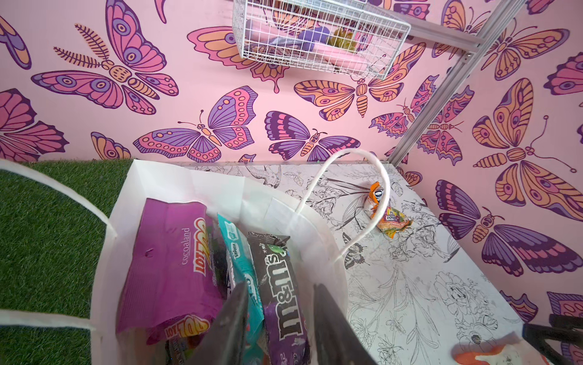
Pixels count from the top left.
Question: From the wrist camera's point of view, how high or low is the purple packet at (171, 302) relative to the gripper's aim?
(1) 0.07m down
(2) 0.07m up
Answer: 1

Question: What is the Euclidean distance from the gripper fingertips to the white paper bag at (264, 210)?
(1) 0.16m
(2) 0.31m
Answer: 1

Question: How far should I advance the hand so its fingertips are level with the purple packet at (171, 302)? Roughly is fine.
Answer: 0.04m.

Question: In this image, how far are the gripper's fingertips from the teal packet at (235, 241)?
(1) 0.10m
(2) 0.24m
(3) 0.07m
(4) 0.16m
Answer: 4

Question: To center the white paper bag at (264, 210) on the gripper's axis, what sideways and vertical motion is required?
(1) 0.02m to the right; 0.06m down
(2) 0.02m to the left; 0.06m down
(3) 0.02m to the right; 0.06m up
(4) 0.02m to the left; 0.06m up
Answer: 2

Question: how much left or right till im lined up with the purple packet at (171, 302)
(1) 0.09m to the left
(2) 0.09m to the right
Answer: 1

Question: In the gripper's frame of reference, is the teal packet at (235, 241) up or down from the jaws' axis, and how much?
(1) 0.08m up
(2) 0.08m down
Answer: 2

